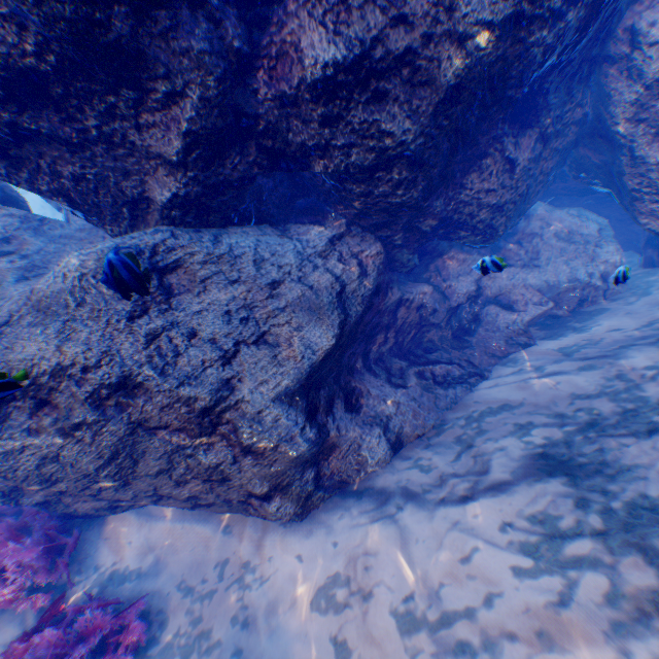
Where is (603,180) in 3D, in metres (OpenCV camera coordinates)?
(4.96, -2.69, 5.95)

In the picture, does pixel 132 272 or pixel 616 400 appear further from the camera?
pixel 616 400

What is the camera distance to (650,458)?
9.39 feet

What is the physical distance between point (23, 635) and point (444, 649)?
4993 millimetres

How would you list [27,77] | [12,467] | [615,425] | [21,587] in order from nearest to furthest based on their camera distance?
1. [27,77]
2. [615,425]
3. [12,467]
4. [21,587]

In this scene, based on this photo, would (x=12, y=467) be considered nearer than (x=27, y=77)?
No

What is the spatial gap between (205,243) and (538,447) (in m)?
4.31

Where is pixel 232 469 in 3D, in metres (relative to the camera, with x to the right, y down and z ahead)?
(-1.16, 1.66, 3.92)

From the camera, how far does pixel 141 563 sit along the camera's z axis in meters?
4.44

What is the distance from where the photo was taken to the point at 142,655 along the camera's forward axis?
3629 millimetres

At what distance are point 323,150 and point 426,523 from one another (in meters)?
4.02

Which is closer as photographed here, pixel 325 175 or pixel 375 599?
pixel 375 599

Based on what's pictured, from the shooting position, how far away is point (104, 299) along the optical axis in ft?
10.8

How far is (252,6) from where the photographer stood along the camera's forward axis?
300 cm

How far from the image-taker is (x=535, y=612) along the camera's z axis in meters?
2.26

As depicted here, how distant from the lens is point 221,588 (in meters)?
3.92

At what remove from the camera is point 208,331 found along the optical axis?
3.63 metres

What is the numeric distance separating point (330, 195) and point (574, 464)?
4.22 meters

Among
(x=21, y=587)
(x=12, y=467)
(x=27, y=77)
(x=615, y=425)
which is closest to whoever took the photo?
(x=27, y=77)

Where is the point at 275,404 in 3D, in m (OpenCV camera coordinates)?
(-0.63, 0.86, 3.81)

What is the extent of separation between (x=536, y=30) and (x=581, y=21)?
70 centimetres

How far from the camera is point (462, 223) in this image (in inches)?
211

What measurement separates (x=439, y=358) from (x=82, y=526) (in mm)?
6265
